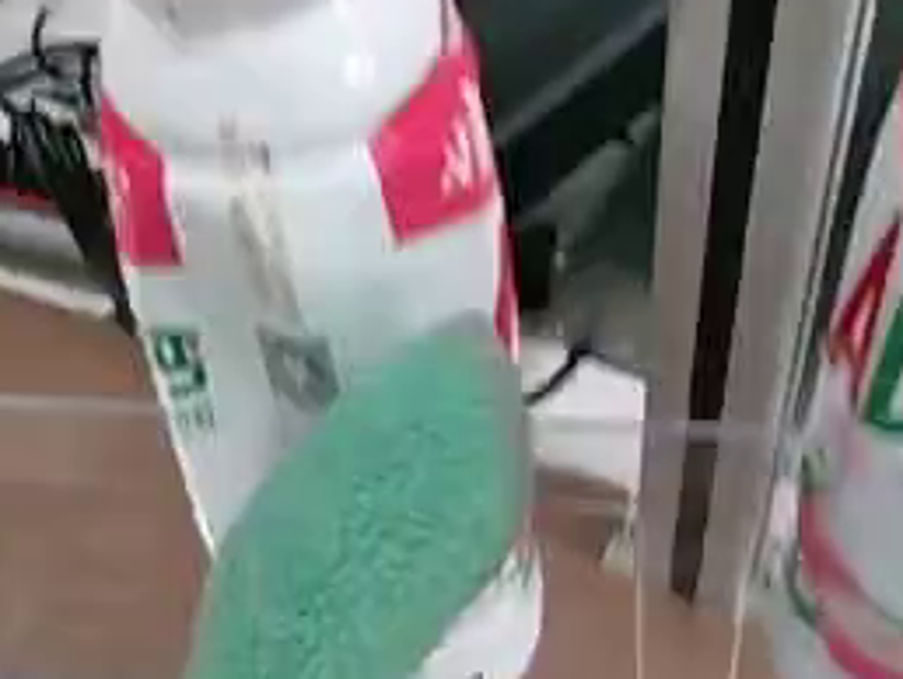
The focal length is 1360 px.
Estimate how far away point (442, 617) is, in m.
0.153
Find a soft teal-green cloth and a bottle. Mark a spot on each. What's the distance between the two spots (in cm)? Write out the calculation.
Soft teal-green cloth: at (376, 533), depth ≈ 14.8 cm
Bottle: at (295, 155), depth ≈ 16.7 cm
Difference across the image ≈ 4.5 cm
Depth difference = 16.7 - 14.8 = 1.9 cm
Distance = √(difference across the image² + depth difference²) = √(4.5² + 1.9²) = 4.9 cm
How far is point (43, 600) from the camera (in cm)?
39.2
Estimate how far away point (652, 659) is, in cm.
48.1
